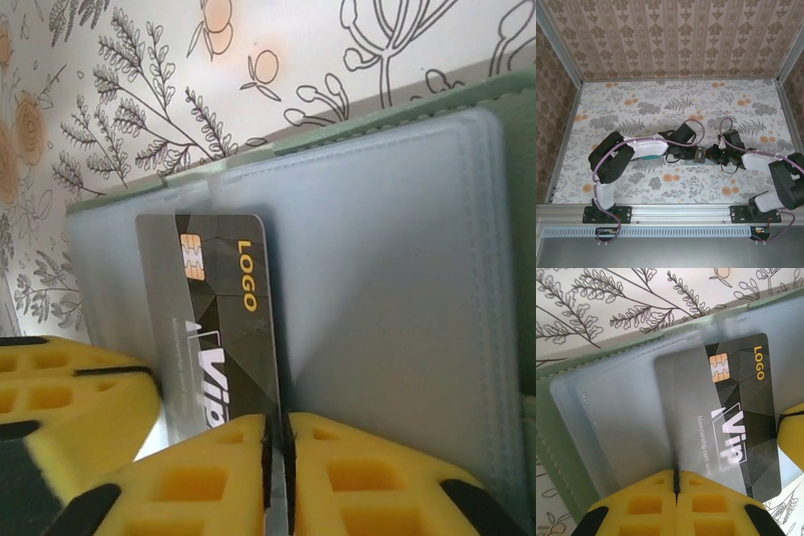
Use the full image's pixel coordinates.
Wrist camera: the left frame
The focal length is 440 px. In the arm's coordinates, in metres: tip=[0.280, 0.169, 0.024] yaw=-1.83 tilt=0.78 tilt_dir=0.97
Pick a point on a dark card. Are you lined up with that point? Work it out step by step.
Dark card: pixel (208, 324)
Spot straight below the gripper: (285, 429)
Gap right in the picture ≈ -0.023 m
Gap up in the picture ≈ 0.019 m
Picture right, in the arm's axes = (cos(yaw), sin(yaw)) = (cos(-1.83), sin(-1.83)) = (-0.256, -0.967)
Picture up, in the arm's axes = (-sin(yaw), cos(yaw)) = (0.967, -0.256)
Move = gap right × picture right + gap up × picture up = -0.023 × (-0.256, -0.967) + 0.019 × (0.967, -0.256) = (0.024, 0.017) m
Target = tip + move = (0.280, 0.169) + (0.024, 0.017) = (0.304, 0.186) m
Length of the move = √(0.024² + 0.017²) = 0.029 m
Lined up (within 0.02 m)? 0.029 ≥ 0.02, so no
